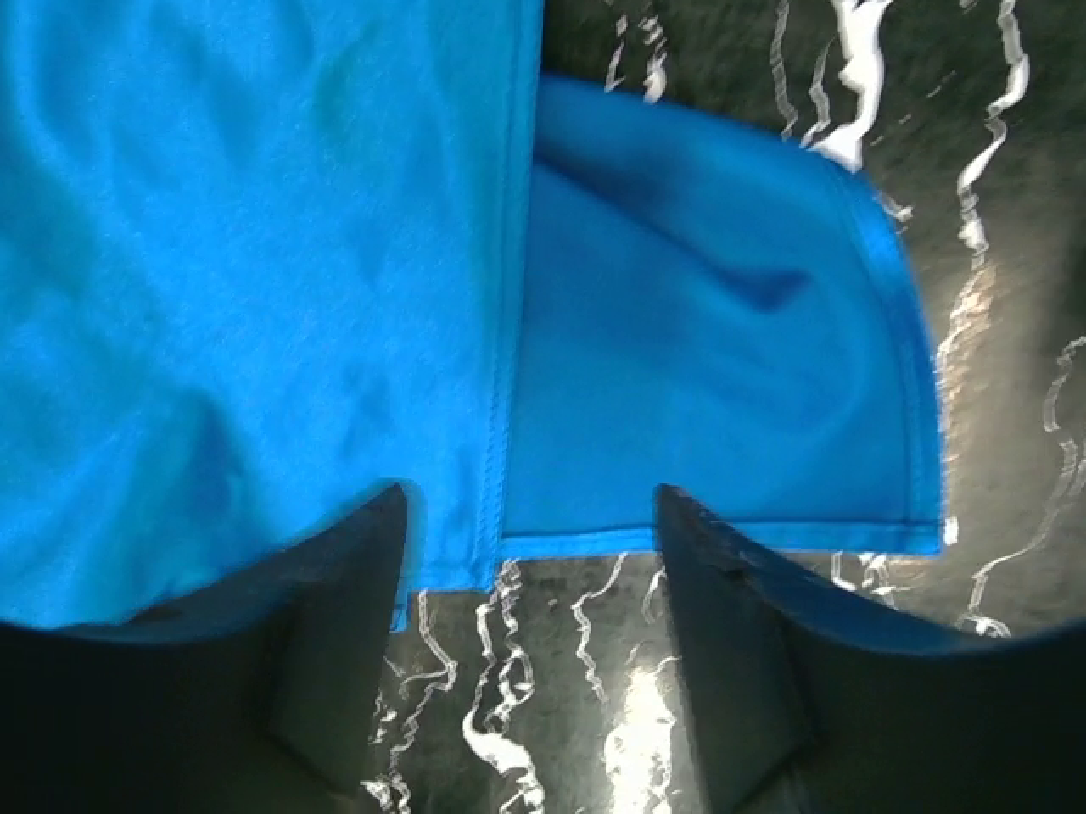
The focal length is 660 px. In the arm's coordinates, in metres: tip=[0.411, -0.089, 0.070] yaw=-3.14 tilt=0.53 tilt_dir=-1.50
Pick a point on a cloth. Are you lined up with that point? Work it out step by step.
Cloth: pixel (280, 297)
Spot straight below the gripper: (546, 415)
Error right in the picture ≈ -0.072 m
Error up in the picture ≈ 0.036 m
Picture right, in the arm's axes = (cos(yaw), sin(yaw)) = (cos(-3.14), sin(-3.14)) = (-1.000, -0.002)
Picture up, in the arm's axes = (-sin(yaw), cos(yaw)) = (0.002, -1.000)
Move = error right * picture right + error up * picture up = -0.072 * (-1.000, -0.002) + 0.036 * (0.002, -1.000) = (0.072, -0.036) m
Target = tip + move = (0.411, -0.089) + (0.072, -0.036) = (0.483, -0.125) m
Distance to move = sqrt(0.072^2 + (-0.036)^2) = 0.080 m
Lined up (within 0.02 m)? 0.080 >= 0.02, so no
